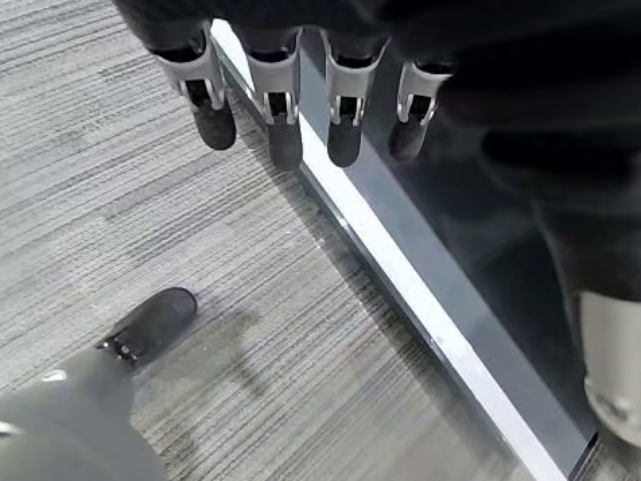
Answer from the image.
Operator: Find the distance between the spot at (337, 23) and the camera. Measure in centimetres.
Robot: 7.6
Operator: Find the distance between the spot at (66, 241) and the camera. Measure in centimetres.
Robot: 54.8
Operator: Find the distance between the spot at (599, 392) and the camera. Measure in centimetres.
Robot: 8.7
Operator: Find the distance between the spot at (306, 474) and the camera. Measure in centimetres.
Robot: 55.8
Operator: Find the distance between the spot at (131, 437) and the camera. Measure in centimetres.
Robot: 20.1
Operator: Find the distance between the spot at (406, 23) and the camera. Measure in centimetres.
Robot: 6.0
